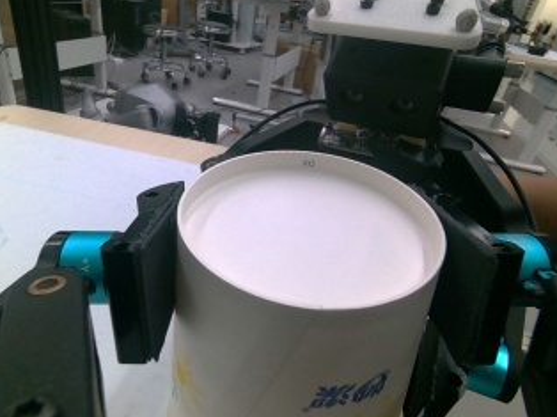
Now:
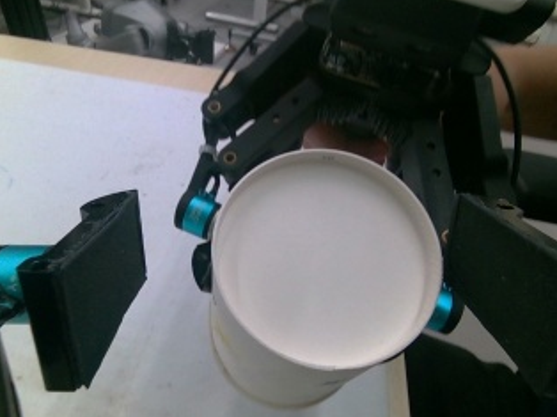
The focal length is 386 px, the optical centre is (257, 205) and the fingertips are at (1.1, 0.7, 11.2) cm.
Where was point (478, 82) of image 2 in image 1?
[468, 156]
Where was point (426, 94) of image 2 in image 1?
[418, 159]
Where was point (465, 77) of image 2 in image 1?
[455, 153]
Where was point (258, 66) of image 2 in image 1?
[255, 138]
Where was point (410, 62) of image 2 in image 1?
[398, 135]
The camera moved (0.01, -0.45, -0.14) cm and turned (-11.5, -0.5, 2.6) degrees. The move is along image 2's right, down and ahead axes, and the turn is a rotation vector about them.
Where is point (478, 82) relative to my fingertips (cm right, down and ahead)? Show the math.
Match in image 1: (468, 156)
Lens distortion: small, but the point shifts too little to triangulate reliably
Estimated depth: about 13.7 cm
Right of the camera = (x - centre x) * depth / focal length = (478 - 257) * 13.7 / 386 = 7.8 cm
Down from the camera = (y - centre y) * depth / focal length = (82 - 205) * 13.7 / 386 = -4.4 cm
Offset = (right, down, depth) - fingertips = (7.8, -4.4, 13.7) - (1.1, 0.7, 11.2) = (6.7, -5.1, 2.5) cm
If I closed now, would that point be between the fingertips? no
